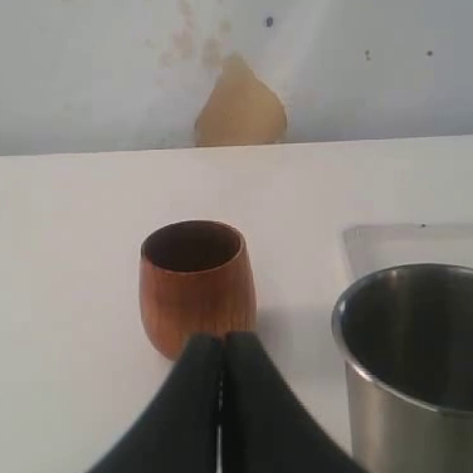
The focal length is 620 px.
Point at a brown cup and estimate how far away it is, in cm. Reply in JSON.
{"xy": [196, 284], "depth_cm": 35.3}
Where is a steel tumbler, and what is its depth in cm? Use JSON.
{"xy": [458, 389], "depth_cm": 32.0}
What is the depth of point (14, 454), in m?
0.356
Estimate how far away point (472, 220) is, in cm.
54.6
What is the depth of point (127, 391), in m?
0.391
